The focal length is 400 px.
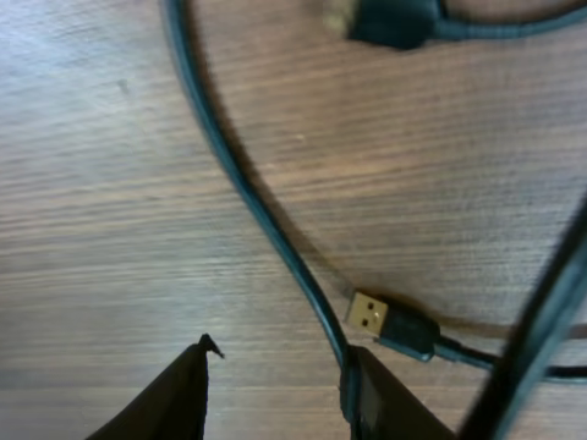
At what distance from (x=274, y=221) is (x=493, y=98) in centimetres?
7.3

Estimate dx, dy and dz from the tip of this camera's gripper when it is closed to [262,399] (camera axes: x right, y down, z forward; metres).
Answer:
(-0.010, 0.042, 0.074)

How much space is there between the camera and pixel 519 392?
0.484 ft

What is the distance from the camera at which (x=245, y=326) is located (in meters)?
0.153

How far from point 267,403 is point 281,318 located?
0.156 ft

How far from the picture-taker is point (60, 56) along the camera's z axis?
115 millimetres

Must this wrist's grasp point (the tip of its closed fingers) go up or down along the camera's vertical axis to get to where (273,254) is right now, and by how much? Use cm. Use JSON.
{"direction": "up", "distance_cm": 2.3}

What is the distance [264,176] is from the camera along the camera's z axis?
125 mm

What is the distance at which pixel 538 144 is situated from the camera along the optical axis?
0.114m

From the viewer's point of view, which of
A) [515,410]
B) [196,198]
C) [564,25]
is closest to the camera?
[564,25]

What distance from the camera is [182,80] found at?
115 mm

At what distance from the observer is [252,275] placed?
0.466ft

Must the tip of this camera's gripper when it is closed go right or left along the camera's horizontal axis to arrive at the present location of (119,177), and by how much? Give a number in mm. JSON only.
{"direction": "left", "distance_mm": 55}

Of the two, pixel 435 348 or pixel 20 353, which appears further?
pixel 20 353

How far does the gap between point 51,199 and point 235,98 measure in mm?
77

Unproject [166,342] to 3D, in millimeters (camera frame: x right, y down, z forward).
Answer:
(-52, 50, 160)

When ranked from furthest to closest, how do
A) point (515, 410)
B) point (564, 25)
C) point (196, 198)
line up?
point (515, 410) → point (196, 198) → point (564, 25)

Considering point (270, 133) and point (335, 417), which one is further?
point (335, 417)

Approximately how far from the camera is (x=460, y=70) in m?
0.107

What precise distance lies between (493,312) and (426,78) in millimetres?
84

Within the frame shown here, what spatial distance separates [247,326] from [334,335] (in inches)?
1.31

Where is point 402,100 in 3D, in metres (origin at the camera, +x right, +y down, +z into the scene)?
(0.031, -0.033, 0.112)

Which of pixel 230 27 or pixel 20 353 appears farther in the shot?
pixel 20 353

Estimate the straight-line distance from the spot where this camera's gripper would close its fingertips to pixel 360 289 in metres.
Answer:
0.054

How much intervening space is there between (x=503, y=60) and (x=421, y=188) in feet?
0.132

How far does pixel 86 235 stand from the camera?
141mm

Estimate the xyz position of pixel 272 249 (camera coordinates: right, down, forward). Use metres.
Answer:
(-0.007, 0.010, 0.137)
